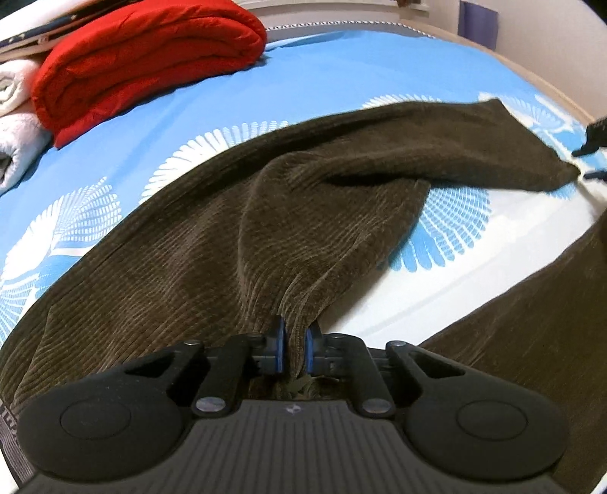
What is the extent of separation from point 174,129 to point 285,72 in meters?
0.287

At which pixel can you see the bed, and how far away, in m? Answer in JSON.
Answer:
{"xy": [311, 76], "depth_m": 0.499}

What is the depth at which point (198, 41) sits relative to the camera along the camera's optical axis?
46.6 centimetres

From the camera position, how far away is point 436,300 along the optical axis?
0.204 metres

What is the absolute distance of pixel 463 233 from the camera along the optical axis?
0.238 m

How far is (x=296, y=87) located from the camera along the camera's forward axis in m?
0.464

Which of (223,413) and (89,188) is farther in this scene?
(89,188)

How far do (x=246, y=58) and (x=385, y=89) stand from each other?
35.3 cm

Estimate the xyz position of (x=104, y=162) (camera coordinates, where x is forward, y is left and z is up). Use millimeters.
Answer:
(381, 329, 161)

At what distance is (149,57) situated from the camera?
1.456ft

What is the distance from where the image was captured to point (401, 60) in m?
0.556

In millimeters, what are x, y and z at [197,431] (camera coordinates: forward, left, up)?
(50, 22, -38)

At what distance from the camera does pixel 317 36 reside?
2.332 feet

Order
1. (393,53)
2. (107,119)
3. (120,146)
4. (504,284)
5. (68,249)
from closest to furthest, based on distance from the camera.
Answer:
(504,284) < (68,249) < (120,146) < (107,119) < (393,53)

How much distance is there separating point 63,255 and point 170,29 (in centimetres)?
49.5

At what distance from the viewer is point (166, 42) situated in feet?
1.417

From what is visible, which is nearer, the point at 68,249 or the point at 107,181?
the point at 68,249

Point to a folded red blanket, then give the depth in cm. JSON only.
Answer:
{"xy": [143, 57], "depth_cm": 43.5}

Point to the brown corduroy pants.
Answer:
[212, 243]

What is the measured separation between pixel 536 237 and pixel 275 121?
379 mm
